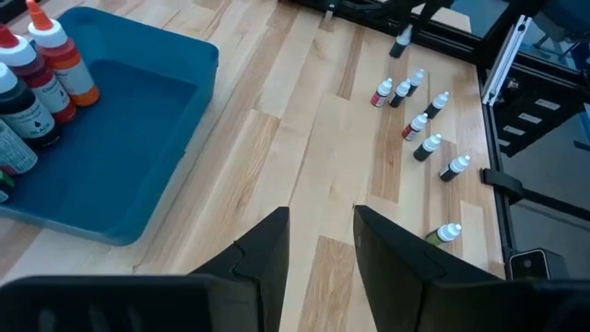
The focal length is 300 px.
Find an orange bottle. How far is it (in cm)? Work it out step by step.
Position in the image: (56, 47)
Endpoints: (47, 61), (73, 42)
Size in the image = √((73 − 47)² + (61 − 42)²) = 32 px
True size ≈ 3.2 cm
Distance from the camera = focal length × true size / size in the image = 300 × 3.2 / 32 = 30.0 cm
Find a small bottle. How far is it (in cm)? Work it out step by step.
Position in the image: (457, 165)
Endpoints: (442, 179), (468, 156)
Size in the image = √((468 − 442)² + (179 − 156)²) = 35 px
True size ≈ 4.4 cm
Distance from the camera = focal length × true size / size in the image = 300 × 4.4 / 35 = 37.7 cm
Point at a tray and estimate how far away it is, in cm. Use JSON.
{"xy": [87, 195], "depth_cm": 31.0}
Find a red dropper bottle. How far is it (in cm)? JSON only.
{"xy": [28, 65], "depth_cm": 28.0}
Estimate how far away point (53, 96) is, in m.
0.312
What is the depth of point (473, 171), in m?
0.436
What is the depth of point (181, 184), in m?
0.337
